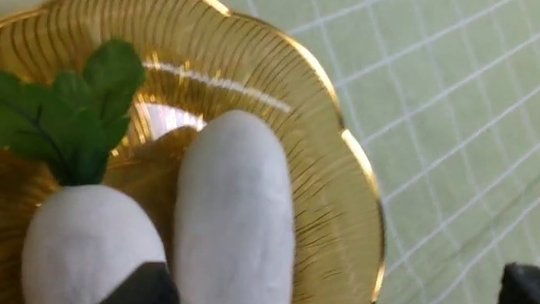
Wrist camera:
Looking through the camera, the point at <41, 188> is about 29.9 cm away.
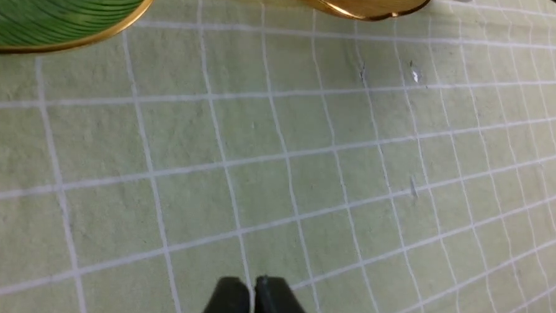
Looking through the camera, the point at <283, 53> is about 36.9 cm away.
